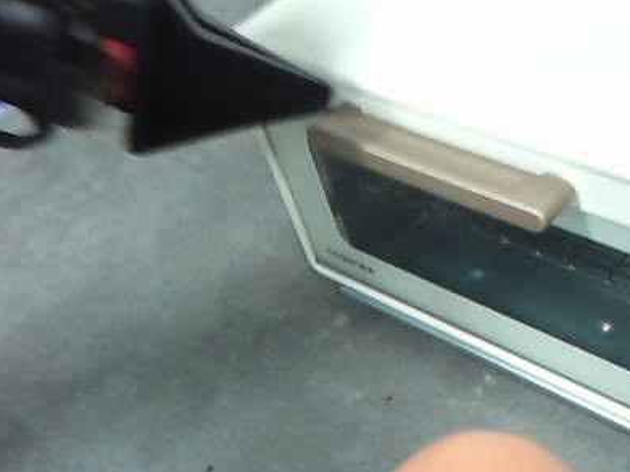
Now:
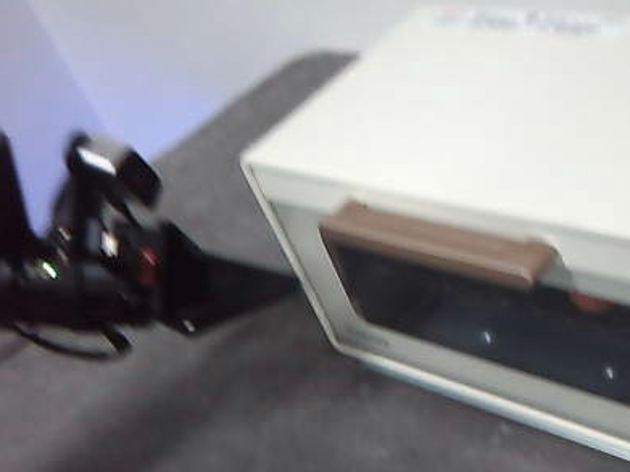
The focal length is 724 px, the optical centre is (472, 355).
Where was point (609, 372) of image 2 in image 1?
[607, 329]
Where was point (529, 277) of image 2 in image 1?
[541, 217]
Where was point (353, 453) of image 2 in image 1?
[324, 390]
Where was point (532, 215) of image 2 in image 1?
[550, 149]
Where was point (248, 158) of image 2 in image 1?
hidden
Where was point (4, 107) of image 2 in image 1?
out of view
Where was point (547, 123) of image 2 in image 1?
[573, 44]
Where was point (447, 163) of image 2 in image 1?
[456, 79]
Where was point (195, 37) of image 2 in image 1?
out of view
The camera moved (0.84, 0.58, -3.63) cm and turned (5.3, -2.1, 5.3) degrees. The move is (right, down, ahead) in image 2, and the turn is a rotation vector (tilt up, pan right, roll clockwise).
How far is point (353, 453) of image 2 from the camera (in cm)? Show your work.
In image 1: (324, 390)
Lens distortion: small
Without the rotation = (324, 390) rotated by (-5.3, 2.1, -5.3) degrees = (357, 469)
Disparity in y = 469 - 453 = 16 px
Pixels from centre = 469 - 355 = 114 px
Depth = (focal length * move down - pixels from centre * move ahead) / disparity = (724 * 0.58 - 114 * (-3.63)) / 16 = (419.92 - (-413.82)) / 16 = 833.74 / 16 = 52.1 cm
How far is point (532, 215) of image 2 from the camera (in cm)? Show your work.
In image 1: (550, 149)
Lens distortion: small
Without the rotation = (550, 149) rotated by (-5.3, 2.1, -5.3) degrees = (559, 212)
Disparity in x = 559 - 532 = 27 px
Pixels from centre = 559 - 472 = 87 px
Depth = (focal length * move right - pixels from centre * move ahead) / disparity = (724 * 0.84 - 87 * (-3.63)) / 27 = (608.16 - (-315.81)) / 27 = 923.97 / 27 = 34.2 cm
